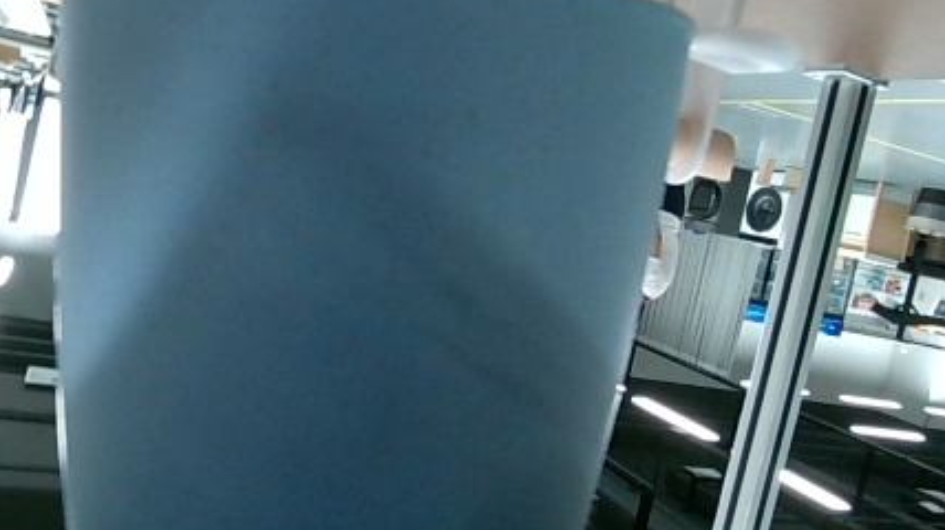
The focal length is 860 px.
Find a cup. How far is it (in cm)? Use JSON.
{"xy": [341, 325], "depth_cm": 8.9}
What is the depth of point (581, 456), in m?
0.107
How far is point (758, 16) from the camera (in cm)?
72.1
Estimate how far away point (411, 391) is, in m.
0.092
